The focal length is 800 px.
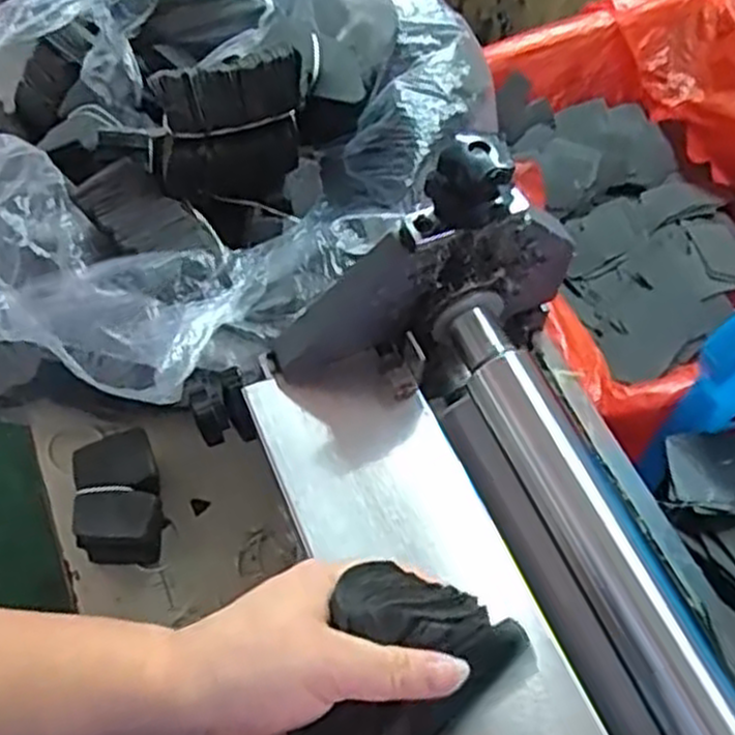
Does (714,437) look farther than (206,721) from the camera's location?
Yes

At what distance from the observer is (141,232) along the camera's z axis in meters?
0.532

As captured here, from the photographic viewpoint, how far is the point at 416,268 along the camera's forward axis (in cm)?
44.9

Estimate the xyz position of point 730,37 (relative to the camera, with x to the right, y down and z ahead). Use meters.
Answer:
(0.324, -0.295, 0.720)

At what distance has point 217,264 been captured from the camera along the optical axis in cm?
52.4

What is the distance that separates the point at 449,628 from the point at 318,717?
6.6 centimetres

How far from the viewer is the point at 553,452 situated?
46.5 cm

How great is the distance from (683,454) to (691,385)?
0.050 meters

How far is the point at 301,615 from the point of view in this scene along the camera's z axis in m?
0.332

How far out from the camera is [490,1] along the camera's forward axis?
3.498ft

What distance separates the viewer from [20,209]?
0.554 meters

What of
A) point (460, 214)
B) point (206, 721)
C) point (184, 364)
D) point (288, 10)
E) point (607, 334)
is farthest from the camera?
point (607, 334)

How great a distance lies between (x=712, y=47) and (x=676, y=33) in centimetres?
3.7

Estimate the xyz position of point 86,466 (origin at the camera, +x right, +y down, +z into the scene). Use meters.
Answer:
(-0.200, 0.070, 0.565)

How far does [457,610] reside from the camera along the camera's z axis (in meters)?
0.359

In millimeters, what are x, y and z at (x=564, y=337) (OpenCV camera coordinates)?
(147, -23, 608)

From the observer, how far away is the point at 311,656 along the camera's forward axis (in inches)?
12.65

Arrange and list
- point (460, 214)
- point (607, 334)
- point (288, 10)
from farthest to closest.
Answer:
point (607, 334) > point (288, 10) > point (460, 214)

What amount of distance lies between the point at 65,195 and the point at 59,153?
8.8cm

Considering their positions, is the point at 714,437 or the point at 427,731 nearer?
the point at 427,731

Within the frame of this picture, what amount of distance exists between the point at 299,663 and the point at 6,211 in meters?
0.397

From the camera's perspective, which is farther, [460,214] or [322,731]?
[460,214]

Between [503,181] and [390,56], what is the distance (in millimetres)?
225
